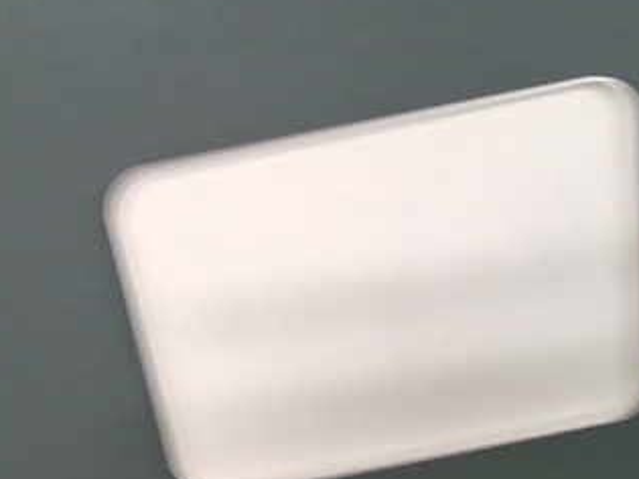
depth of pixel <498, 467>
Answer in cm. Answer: approx. 59.6 cm
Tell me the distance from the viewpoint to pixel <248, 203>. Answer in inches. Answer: approx. 20.9 in
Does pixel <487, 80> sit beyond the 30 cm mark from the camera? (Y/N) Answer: Y
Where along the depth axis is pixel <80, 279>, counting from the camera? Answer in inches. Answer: approx. 21.0 in
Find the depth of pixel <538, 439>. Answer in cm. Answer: approx. 59.4 cm
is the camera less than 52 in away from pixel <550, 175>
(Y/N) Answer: Y
